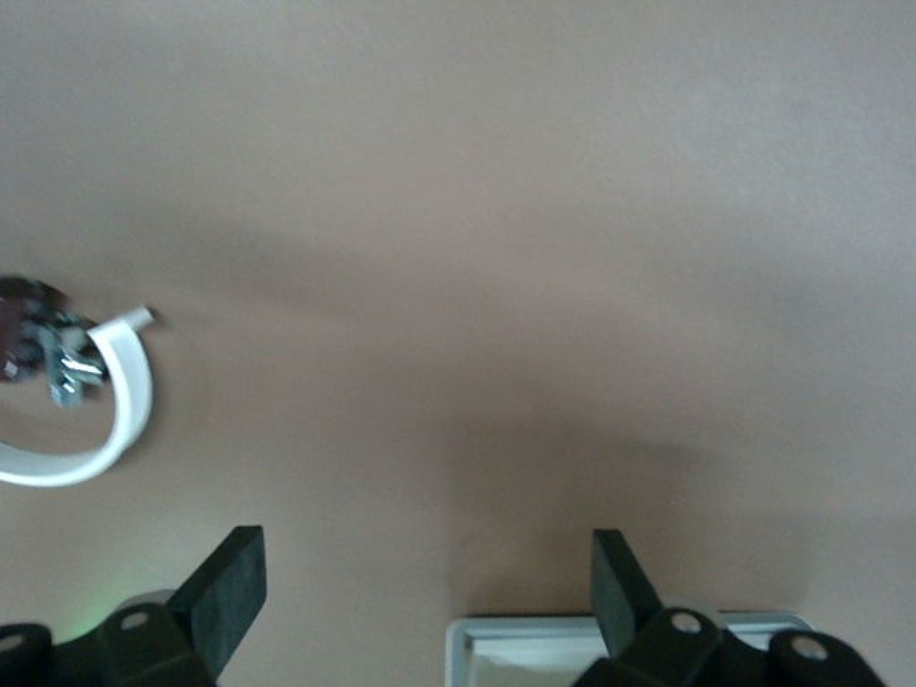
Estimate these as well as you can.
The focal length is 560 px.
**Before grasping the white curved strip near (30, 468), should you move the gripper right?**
Nope.

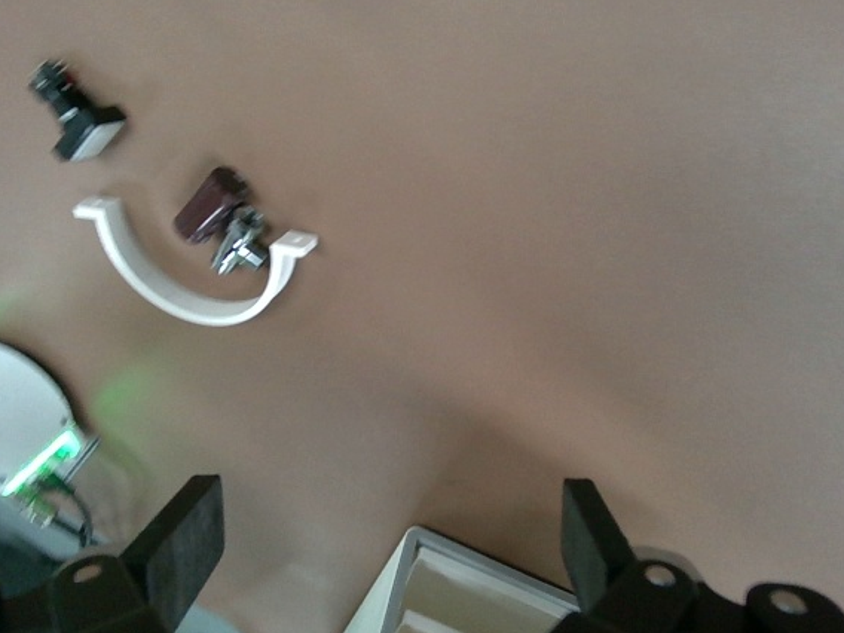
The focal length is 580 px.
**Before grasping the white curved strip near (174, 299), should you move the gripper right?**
Nope.

